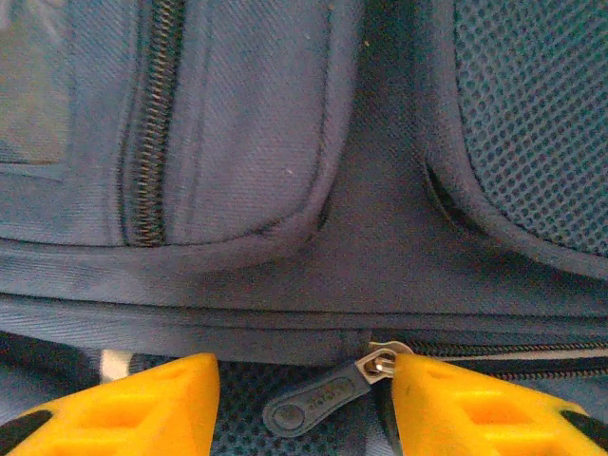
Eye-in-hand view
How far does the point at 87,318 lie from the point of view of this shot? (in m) The camera is 0.092 m from the point at 87,318.
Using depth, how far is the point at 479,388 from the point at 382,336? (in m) Around 0.029 m.
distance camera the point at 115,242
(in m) 0.079 m from the camera.
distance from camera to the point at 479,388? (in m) Approximately 0.071 m.
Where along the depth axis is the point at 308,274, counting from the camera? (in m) Roughly 0.094 m from the viewpoint.
